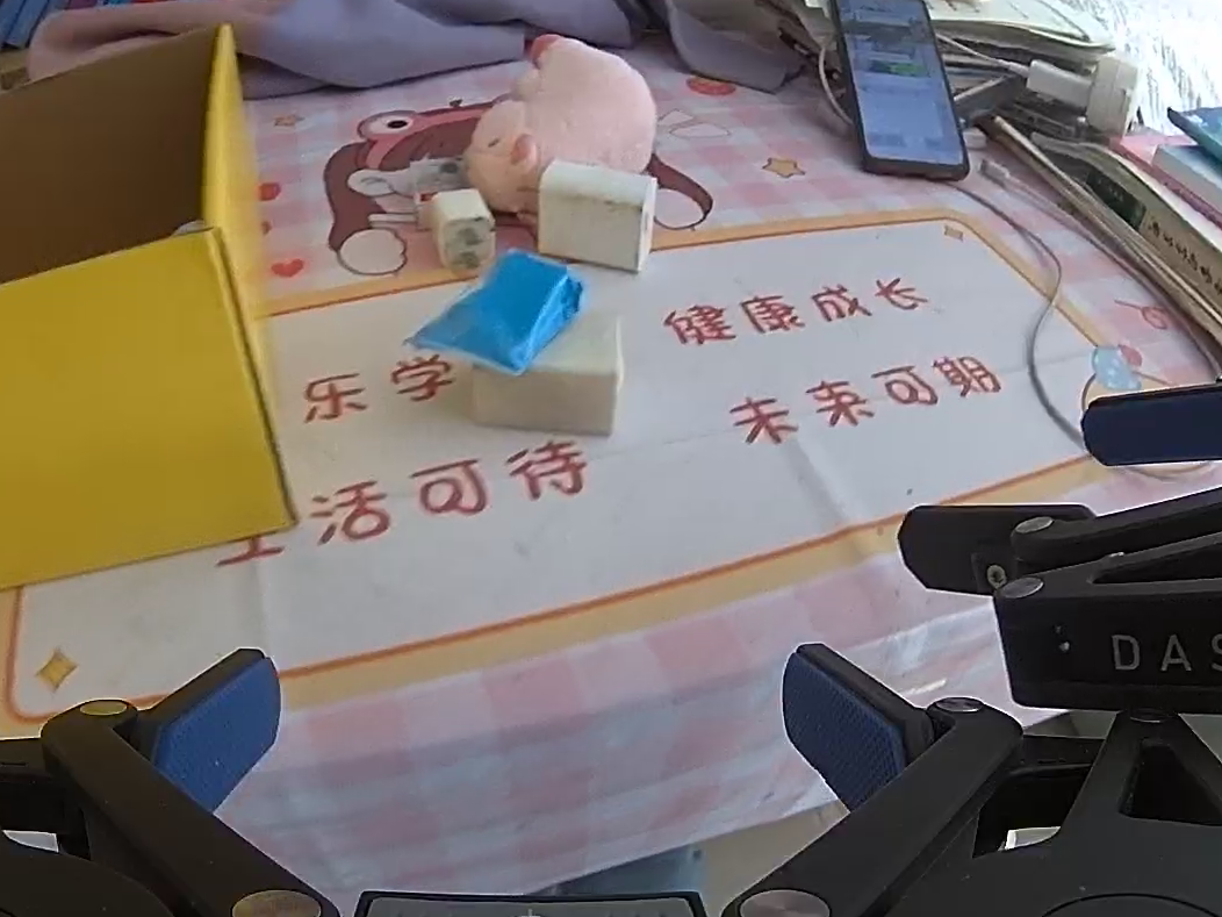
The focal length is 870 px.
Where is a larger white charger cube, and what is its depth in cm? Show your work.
Location: (598, 214)
Edge pixels: (538, 205), (653, 227)
Size in the image = √((653 - 538)² + (227 - 205)²) = 117 px
True size ≈ 5.5 cm
Depth = focal length × true size / size in the image = 870 × 5.5 / 117 = 40.9 cm
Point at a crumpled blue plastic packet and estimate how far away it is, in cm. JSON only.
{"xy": [505, 313], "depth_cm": 31.2}
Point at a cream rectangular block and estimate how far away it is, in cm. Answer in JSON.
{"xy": [550, 380], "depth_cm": 31.3}
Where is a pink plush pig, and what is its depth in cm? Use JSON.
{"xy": [579, 113], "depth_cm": 41.0}
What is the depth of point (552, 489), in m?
0.308
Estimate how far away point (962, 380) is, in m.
0.356
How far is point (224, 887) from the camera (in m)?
0.062
